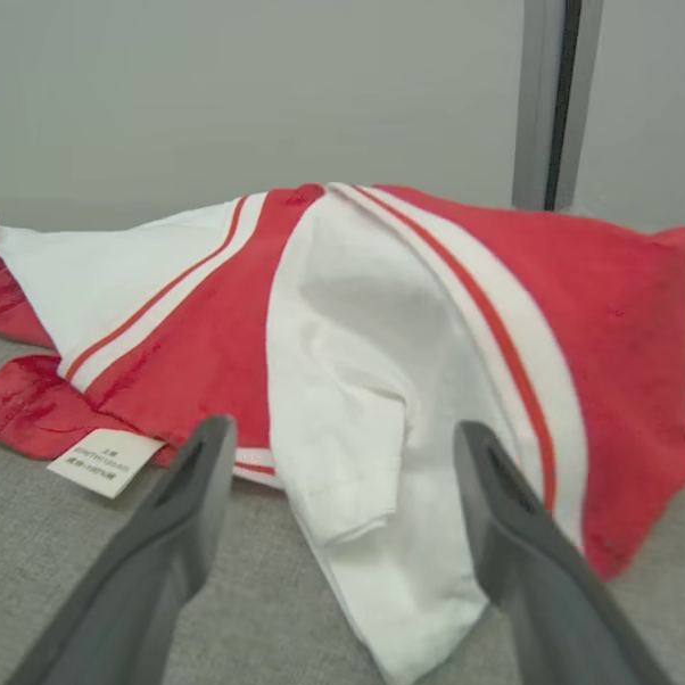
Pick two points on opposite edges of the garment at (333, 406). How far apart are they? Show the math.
Physical span ≈ 12.6 cm
Edges: (326, 188), (340, 604)
Span in the image = √((340 − 326)² + (604 − 188)²) = 416 px
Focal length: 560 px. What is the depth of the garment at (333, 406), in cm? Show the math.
Distance from the camera = focal length × physical span ÷ span in the image = 560 × 12.6 ÷ 416 = 17.0 cm
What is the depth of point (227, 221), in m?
0.286
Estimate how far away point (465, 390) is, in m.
0.148
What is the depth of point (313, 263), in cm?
17.4
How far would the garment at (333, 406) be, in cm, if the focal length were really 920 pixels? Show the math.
Distance from the camera = focal length × physical span ÷ span in the image = 920 × 12.6 ÷ 416 = 27.9 cm
